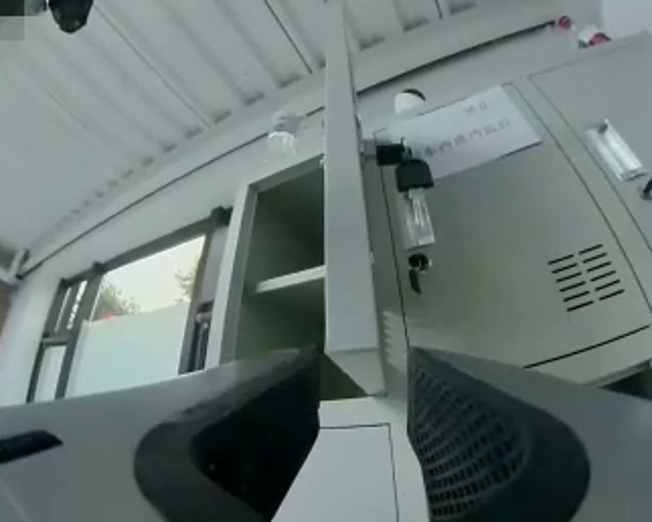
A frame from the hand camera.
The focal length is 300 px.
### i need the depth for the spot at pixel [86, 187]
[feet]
The depth of the spot at pixel [86, 187] is 7.1 ft.

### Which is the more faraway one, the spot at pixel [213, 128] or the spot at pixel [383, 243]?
For the spot at pixel [213, 128] versus the spot at pixel [383, 243], the deeper object is the spot at pixel [213, 128].

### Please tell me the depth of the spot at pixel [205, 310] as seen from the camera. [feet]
The camera is separated from the spot at pixel [205, 310] by 5.2 ft.

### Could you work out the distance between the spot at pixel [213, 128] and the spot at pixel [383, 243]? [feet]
A straight line from the spot at pixel [213, 128] to the spot at pixel [383, 243] would be 5.4 ft long.

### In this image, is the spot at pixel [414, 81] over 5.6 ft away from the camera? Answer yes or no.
No

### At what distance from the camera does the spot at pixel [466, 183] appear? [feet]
In this image, the depth of the spot at pixel [466, 183] is roughly 1.2 ft.

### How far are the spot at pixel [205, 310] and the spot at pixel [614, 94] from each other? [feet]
The distance from the spot at pixel [205, 310] to the spot at pixel [614, 94] is 5.7 ft.

